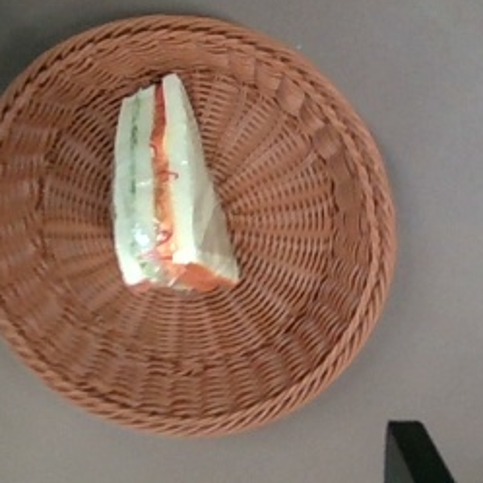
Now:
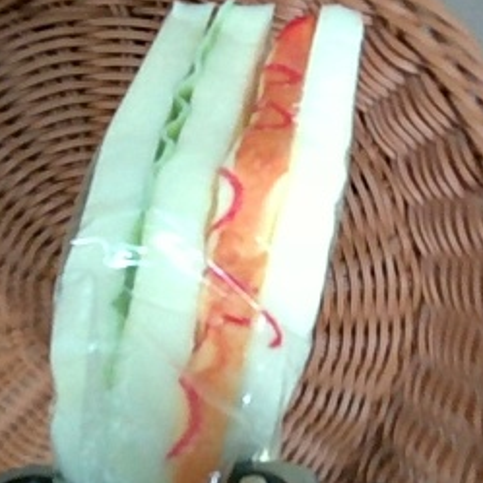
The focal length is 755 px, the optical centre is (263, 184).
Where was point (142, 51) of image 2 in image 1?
[163, 99]
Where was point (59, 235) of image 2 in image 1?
hidden
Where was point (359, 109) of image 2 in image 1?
[272, 97]
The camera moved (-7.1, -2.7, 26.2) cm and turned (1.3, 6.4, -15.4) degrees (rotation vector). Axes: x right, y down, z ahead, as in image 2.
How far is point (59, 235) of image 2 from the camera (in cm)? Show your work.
Same point in image 1: hidden, so can't triangulate
Depth ≈ 27.6 cm
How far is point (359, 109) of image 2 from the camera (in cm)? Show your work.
Same point in image 1: (272, 97)
Lens distortion: small
Without the rotation = (272, 97) rotated by (-1.3, -6.4, 15.4) degrees = (209, 108)
Disparity in x = 209 − 359 = -150 px
Pixels from centre = 209 − 263 = -54 px
Depth = (focal length × move right − pixels from centre × move ahead) / disparity = (755 × (-7.1) − (-54) × 26.2) / (-150) = (-5360.5 − (-1414.8)) / (-150) = -3945.7 / (-150) = 26.3 cm
